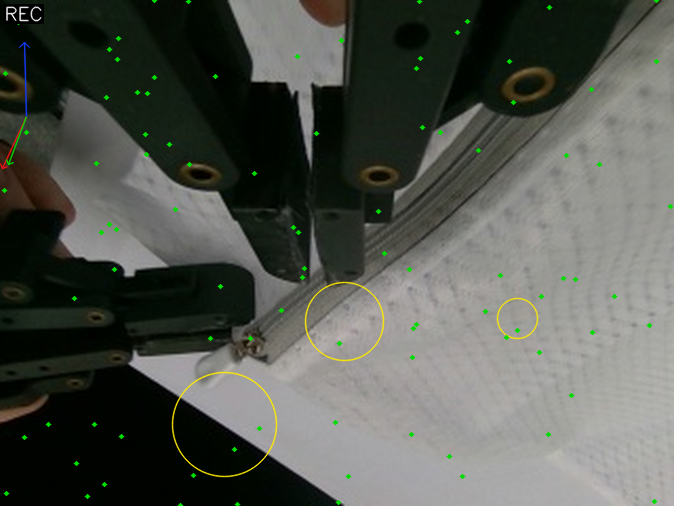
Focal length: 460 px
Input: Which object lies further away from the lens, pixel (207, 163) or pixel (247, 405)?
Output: pixel (247, 405)
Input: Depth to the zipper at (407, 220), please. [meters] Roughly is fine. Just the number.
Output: 0.12
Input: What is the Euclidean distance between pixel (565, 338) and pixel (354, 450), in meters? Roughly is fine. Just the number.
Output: 0.20
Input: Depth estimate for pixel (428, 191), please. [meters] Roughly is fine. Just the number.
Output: 0.11
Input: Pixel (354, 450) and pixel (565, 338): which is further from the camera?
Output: pixel (354, 450)
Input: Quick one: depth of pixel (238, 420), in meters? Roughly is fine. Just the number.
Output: 0.38
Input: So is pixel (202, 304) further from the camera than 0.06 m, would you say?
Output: Yes.
